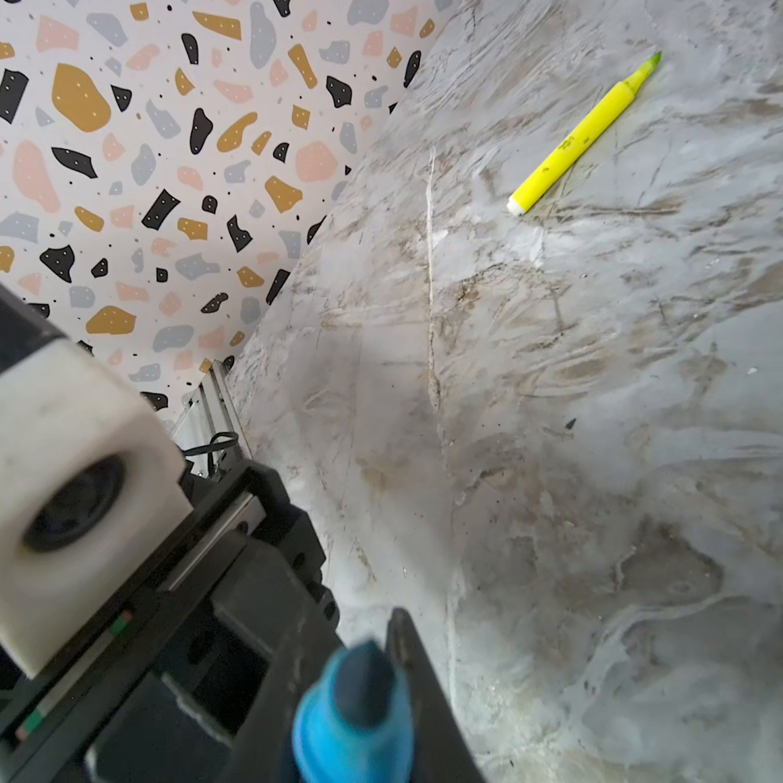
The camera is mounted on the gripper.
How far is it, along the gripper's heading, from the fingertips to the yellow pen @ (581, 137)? 28cm
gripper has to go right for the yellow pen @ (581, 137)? yes
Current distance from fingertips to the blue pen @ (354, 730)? 3cm
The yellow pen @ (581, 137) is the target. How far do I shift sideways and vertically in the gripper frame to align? right by 16cm, up by 8cm
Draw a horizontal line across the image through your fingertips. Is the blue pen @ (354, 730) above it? no
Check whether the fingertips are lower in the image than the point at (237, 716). no
